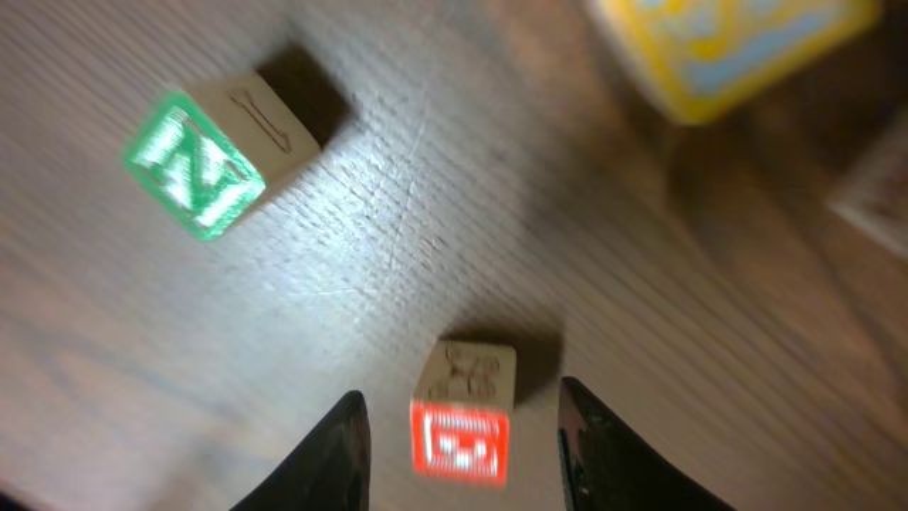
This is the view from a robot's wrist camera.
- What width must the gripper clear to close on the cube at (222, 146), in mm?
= 41
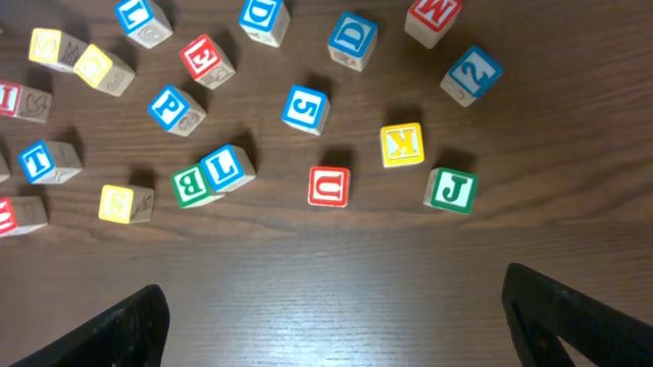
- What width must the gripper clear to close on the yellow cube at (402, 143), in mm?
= 30
